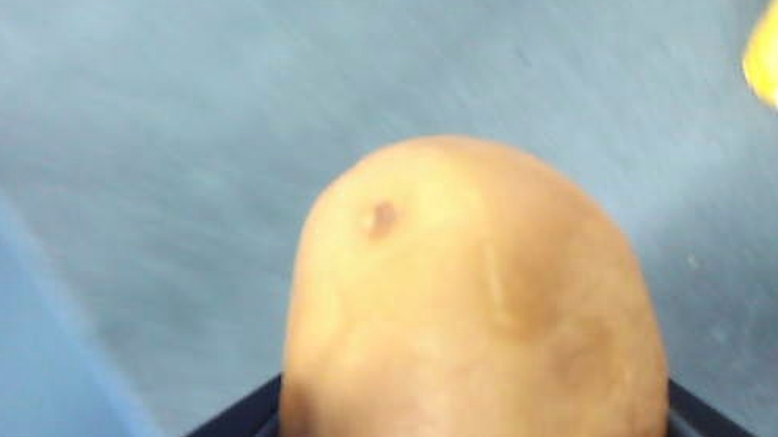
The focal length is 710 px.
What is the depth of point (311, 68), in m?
0.364
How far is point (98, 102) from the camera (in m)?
0.364
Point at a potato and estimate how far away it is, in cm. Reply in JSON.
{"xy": [474, 393], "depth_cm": 8.2}
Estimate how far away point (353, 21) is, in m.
0.369
